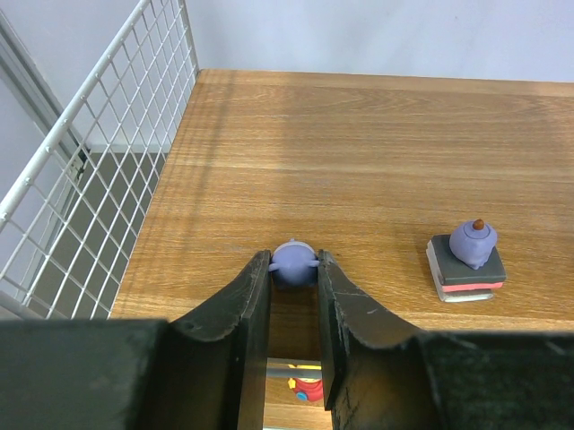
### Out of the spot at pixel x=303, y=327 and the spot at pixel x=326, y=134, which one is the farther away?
The spot at pixel x=326, y=134

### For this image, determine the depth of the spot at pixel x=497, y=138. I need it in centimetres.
20.5cm

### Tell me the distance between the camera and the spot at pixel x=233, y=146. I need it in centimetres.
20.2cm

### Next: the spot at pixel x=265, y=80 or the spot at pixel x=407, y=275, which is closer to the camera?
The spot at pixel x=407, y=275

